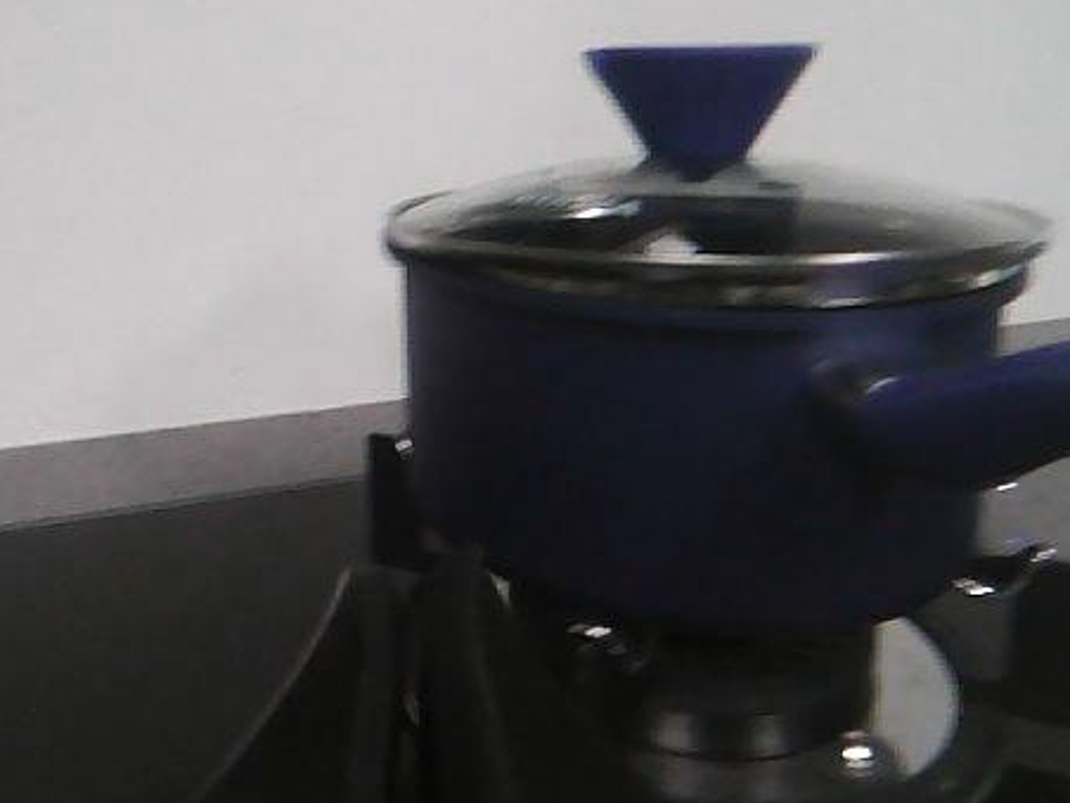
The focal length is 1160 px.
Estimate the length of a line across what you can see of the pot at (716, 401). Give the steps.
True size: about 14.0 cm
Edge pixels: (775, 46), (783, 628)
Size in the image = sqrt((783 - 775)^2 + (628 - 46)^2) = 582 px
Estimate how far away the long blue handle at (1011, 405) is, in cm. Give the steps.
True size: about 2.0 cm
Edge pixels: (1002, 358), (1025, 469)
Size in the image = sqrt((1025 - 1002)^2 + (469 - 358)^2) = 113 px
Depth = focal length * true size / size in the image = 1160 * 2.0 / 113 = 20.5 cm
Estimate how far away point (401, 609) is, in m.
0.101
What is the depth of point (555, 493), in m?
0.276
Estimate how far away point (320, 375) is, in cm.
58.7
